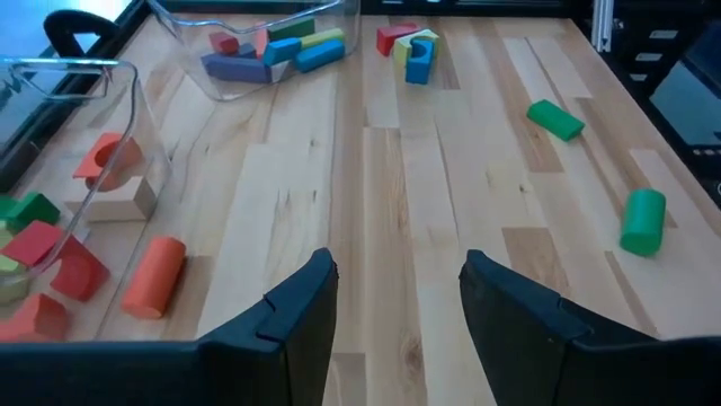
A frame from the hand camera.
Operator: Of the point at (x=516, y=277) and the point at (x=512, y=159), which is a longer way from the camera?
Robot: point at (x=512, y=159)
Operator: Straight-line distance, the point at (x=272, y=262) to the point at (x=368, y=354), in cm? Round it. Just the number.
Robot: 12
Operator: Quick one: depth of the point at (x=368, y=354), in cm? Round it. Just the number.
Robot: 27
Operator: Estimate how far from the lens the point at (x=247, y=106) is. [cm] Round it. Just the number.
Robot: 46
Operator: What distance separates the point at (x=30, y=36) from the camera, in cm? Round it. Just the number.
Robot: 56
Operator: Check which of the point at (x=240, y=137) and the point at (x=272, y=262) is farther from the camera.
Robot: point at (x=240, y=137)
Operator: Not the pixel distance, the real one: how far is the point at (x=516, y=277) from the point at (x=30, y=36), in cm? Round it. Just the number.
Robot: 77
